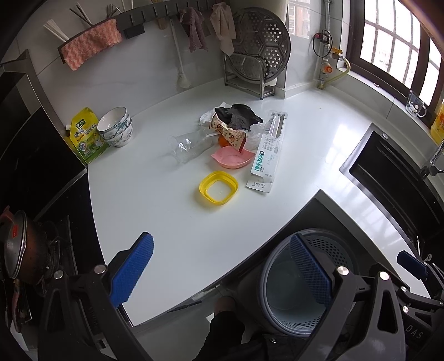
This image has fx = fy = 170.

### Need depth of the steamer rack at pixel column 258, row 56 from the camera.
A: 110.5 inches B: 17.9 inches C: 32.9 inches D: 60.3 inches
B

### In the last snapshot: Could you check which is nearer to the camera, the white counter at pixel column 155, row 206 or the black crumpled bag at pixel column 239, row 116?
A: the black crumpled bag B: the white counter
B

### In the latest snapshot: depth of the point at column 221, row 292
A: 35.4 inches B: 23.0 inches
A

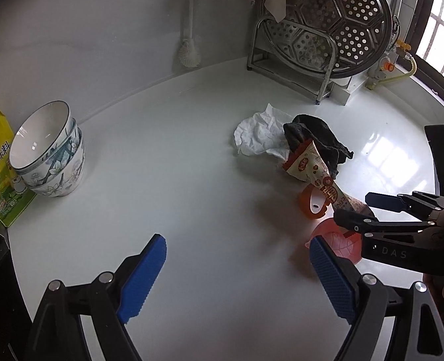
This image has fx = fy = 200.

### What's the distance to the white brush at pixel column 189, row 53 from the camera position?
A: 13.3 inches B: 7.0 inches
A

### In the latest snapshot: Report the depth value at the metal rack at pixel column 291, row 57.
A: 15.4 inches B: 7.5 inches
A

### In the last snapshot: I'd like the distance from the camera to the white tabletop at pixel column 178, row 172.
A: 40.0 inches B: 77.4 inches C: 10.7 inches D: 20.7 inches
C

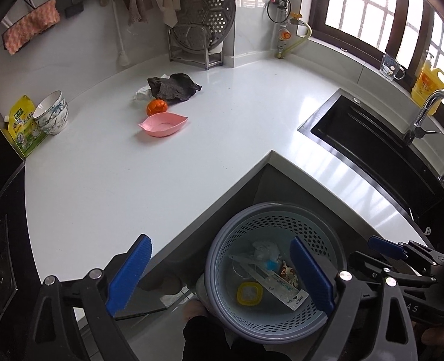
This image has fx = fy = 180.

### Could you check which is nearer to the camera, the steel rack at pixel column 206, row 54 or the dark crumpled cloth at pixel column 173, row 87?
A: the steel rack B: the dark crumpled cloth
B

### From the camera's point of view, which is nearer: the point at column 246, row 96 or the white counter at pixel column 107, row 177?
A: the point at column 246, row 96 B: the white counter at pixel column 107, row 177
B

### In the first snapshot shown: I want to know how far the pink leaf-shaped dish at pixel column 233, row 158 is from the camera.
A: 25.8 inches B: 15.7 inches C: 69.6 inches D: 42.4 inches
B

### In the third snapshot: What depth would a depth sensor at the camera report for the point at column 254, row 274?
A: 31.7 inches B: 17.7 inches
B

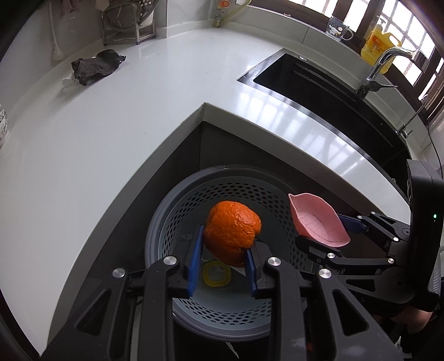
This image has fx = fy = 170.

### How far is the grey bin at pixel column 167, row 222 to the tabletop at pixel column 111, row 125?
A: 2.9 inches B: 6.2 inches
B

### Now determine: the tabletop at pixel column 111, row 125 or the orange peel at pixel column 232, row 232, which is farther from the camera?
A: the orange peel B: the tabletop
B

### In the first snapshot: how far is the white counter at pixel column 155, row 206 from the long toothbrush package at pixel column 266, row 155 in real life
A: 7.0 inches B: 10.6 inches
B

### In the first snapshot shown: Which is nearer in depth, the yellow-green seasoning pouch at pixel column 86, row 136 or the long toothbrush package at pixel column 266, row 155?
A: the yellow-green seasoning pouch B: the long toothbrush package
B

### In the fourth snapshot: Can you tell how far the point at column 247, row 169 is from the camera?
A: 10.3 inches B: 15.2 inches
A

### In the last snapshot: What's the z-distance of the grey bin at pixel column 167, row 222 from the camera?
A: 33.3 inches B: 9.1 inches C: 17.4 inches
B

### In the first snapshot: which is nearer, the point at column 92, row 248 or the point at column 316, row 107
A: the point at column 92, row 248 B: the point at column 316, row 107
A

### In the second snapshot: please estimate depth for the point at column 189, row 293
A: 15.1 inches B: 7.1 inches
B

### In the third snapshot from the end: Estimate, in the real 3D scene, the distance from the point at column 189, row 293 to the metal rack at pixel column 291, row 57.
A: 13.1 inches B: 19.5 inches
B

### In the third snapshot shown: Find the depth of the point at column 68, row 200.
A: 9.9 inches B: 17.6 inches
A

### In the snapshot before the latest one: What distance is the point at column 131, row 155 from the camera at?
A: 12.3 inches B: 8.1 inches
A

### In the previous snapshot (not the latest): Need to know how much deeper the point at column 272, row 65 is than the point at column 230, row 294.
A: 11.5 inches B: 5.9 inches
B

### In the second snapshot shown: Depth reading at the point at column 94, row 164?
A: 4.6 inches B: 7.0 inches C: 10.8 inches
C

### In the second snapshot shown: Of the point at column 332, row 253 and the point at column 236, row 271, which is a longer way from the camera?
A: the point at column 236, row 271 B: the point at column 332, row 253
A

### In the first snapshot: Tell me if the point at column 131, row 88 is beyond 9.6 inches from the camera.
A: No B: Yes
B

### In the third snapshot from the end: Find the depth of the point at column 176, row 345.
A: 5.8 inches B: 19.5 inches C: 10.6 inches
A

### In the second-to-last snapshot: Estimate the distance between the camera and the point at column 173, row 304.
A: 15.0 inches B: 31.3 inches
B

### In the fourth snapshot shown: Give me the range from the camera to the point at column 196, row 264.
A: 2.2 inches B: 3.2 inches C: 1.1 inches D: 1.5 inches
B

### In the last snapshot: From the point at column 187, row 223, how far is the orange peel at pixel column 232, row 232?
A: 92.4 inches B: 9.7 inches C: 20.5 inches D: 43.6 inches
B

